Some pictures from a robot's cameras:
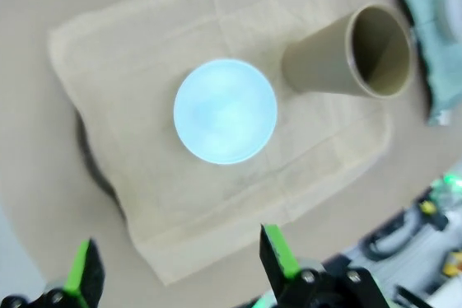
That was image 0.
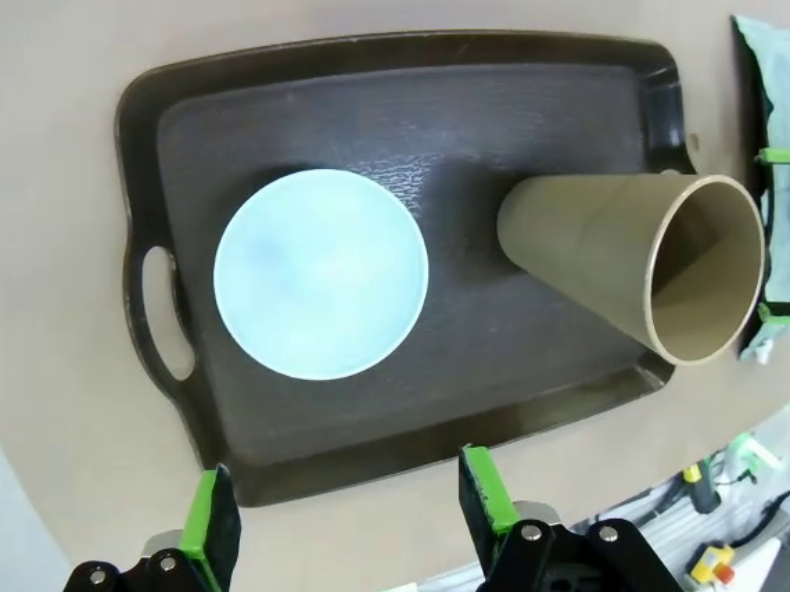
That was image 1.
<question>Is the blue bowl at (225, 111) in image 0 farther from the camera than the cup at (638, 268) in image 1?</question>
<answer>Yes</answer>
